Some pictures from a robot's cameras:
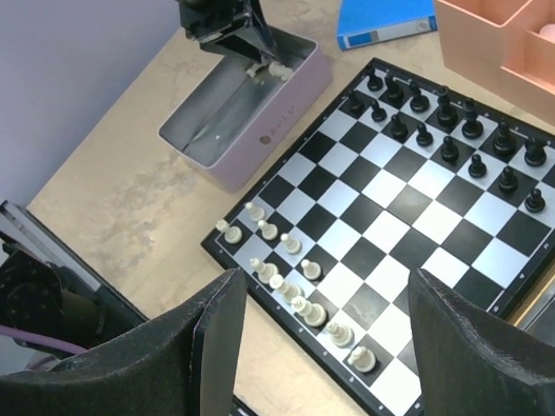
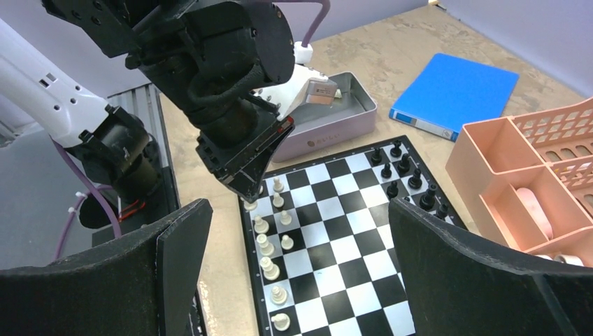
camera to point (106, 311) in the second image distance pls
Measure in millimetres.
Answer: Close to 70 millimeters.
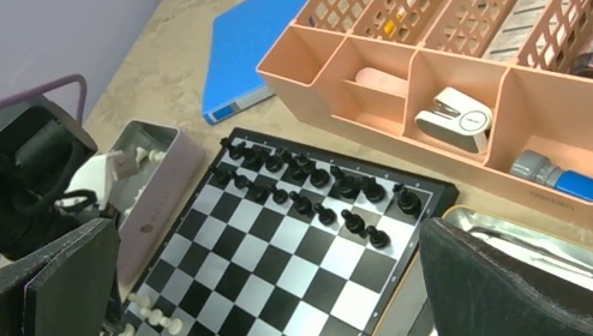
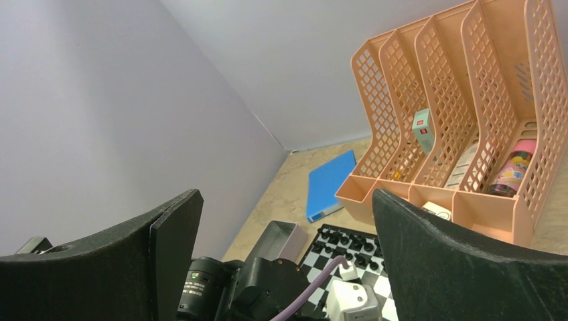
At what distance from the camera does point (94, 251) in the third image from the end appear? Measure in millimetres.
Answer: 84 millimeters, roughly.
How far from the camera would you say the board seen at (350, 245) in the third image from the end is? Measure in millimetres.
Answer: Roughly 389 millimeters.
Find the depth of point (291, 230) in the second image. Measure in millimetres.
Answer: The depth is 411 millimeters.
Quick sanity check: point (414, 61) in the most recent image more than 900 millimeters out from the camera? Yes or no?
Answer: no
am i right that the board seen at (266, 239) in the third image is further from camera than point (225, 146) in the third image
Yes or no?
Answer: no
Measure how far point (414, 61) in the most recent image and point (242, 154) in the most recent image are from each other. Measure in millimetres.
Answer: Best guess: 639 millimeters.
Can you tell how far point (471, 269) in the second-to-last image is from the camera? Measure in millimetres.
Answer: 113 millimeters or so.
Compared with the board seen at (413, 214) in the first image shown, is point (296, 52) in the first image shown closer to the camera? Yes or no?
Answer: no
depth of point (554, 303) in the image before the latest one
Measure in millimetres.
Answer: Around 85 millimeters.
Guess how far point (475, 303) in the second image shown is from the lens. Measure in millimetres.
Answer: Depth: 75 millimeters.
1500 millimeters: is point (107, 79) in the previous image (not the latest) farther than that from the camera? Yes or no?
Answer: no
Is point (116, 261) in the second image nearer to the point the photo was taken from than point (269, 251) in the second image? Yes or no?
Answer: yes
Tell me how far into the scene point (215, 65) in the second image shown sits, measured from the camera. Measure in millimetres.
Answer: Around 215 millimeters.
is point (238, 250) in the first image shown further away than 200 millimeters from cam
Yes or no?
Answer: yes
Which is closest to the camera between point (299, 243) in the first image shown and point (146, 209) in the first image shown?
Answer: Looks like point (299, 243) in the first image shown.
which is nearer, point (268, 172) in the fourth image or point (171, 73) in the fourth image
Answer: Point (171, 73) in the fourth image sits closer.
